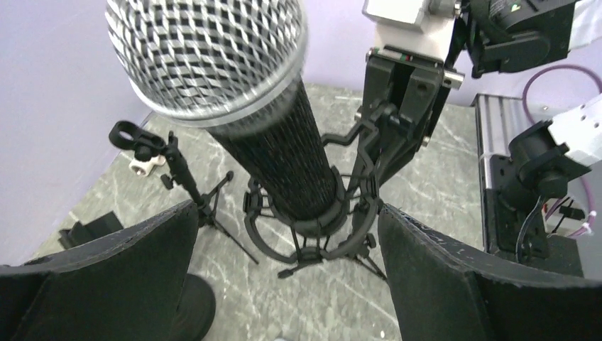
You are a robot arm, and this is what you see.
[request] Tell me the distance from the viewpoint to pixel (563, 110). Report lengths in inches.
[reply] The depth of pixel (563, 110) is 25.9 inches.
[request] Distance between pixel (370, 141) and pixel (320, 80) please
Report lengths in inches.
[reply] Measured point to point, pixel (370, 141) and pixel (320, 80) are 23.0 inches apart.
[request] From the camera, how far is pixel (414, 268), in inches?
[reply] From where the picture was taken, pixel (414, 268) is about 4.0 inches away.
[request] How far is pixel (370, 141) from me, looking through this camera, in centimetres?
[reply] Looking through the camera, pixel (370, 141) is about 25.0 centimetres away.
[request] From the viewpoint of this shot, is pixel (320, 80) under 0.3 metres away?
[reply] no
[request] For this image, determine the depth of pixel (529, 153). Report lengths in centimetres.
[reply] The camera is separated from pixel (529, 153) by 42.4 centimetres.
